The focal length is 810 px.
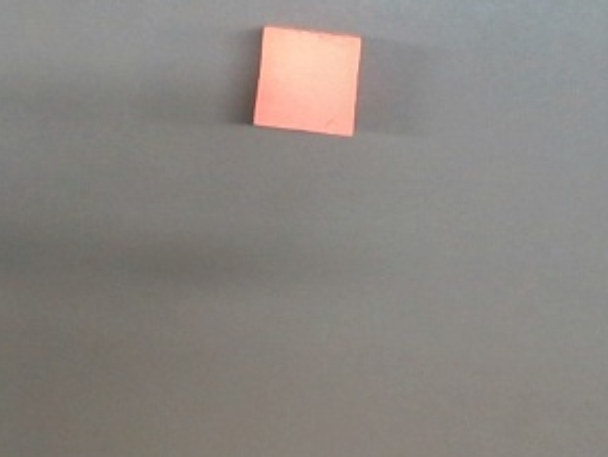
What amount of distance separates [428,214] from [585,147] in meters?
0.116

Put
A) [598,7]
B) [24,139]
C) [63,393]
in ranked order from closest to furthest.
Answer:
[598,7] < [24,139] < [63,393]

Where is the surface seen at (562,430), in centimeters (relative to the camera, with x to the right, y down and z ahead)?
(20.1, 15.7, 62.0)

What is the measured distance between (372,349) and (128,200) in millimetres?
210

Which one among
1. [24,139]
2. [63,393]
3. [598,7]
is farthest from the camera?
[63,393]

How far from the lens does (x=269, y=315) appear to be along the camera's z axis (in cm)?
60.3

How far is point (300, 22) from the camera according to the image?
1.799 feet

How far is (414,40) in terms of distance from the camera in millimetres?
548

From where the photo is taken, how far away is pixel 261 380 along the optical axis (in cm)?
61.7

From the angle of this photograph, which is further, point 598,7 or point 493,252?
point 493,252

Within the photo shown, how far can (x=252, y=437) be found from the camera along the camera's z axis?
2.068 ft

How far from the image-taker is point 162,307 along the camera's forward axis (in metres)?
0.604

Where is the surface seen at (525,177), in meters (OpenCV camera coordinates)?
(0.154, -0.035, 0.569)

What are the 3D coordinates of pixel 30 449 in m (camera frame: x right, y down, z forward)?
(-0.221, 0.179, 0.641)

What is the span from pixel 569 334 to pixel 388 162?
0.187m

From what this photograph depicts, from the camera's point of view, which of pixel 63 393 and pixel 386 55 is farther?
pixel 63 393

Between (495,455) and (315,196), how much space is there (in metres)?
0.252

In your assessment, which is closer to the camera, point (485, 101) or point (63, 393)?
point (485, 101)

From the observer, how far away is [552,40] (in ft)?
1.787

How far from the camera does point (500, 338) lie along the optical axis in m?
0.601

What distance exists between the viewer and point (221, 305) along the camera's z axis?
60.2 centimetres

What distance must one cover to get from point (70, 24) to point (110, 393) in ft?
0.902

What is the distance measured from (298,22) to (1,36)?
0.663 feet
